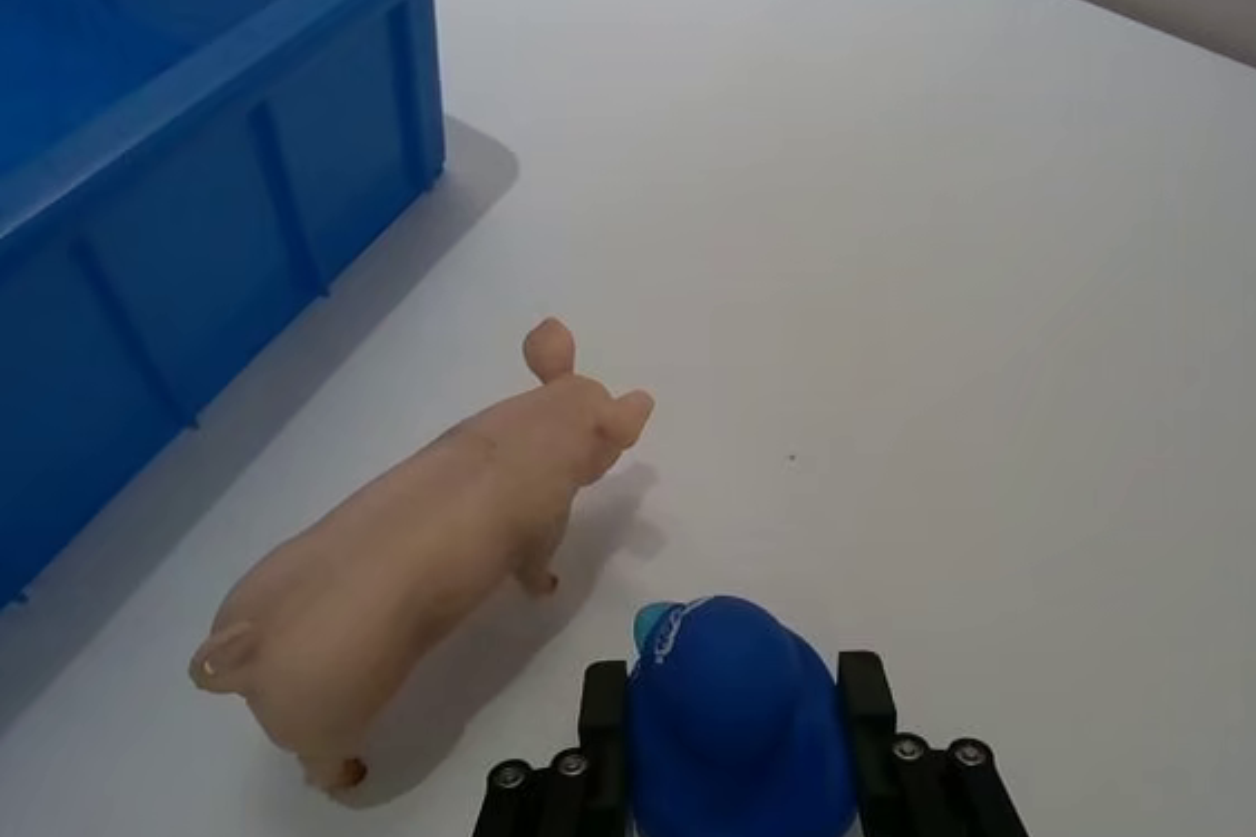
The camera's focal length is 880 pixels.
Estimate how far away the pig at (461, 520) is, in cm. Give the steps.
Real size ≈ 8.2 cm
Endpoints: (259, 723), (600, 382)
Size in the image = √((600 - 259)² + (723 - 382)²) = 482 px
Depth = focal length · real size / size in the image = 880 · 8.2 / 482 = 15.0 cm
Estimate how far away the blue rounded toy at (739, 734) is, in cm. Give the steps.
Real size ≈ 3.7 cm
Endpoints: (630, 740), (842, 729)
Size in the image = √((842 - 630)² + (740 - 729)²) = 212 px
Depth = focal length · real size / size in the image = 880 · 3.7 / 212 = 15.4 cm
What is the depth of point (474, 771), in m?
0.17
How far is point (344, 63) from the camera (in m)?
0.19
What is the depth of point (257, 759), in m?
0.16
